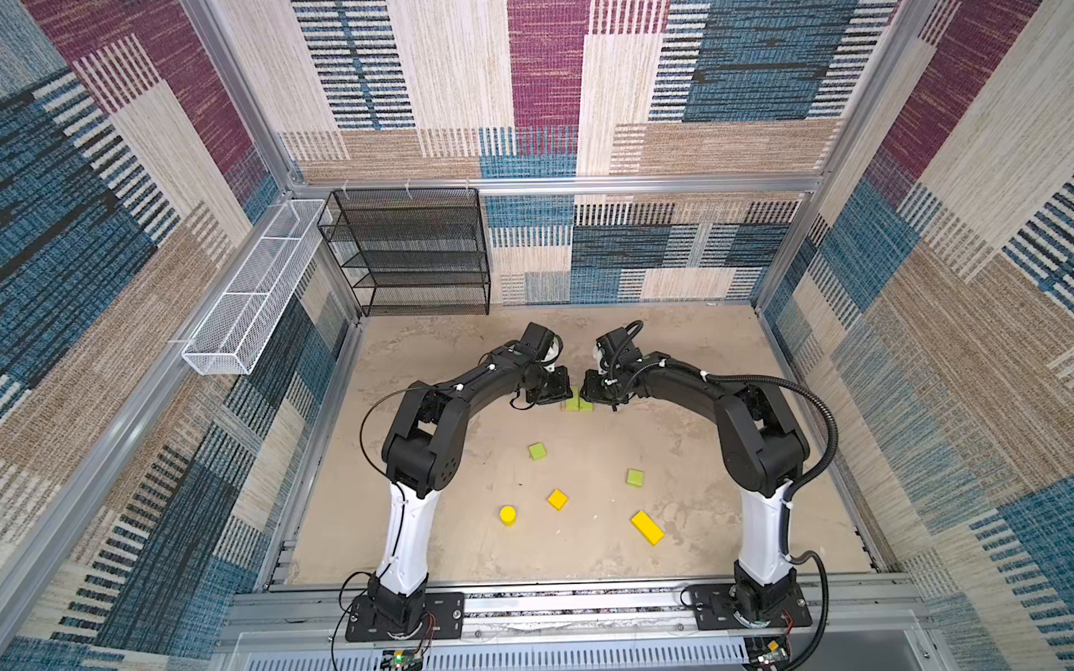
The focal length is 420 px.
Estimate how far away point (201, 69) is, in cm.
71.9
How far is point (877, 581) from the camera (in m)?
0.79
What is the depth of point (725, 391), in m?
0.58
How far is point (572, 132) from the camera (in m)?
0.89
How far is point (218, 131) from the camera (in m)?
0.76
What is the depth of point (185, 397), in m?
0.68
